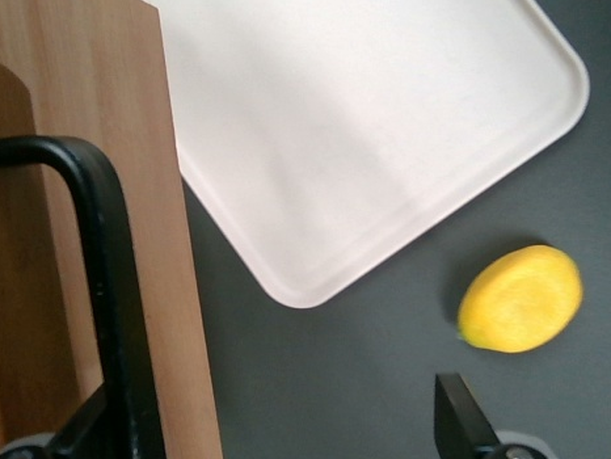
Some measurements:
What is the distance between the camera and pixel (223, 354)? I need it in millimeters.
Looks like 428 mm.
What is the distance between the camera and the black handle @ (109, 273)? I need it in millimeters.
Looks like 123 mm.
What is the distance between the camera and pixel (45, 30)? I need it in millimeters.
Looks like 165 mm.
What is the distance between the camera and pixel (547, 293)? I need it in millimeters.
Looks like 315 mm.
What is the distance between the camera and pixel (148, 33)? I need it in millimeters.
Looks like 225 mm.
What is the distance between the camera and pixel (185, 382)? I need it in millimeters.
Looks like 216 mm.
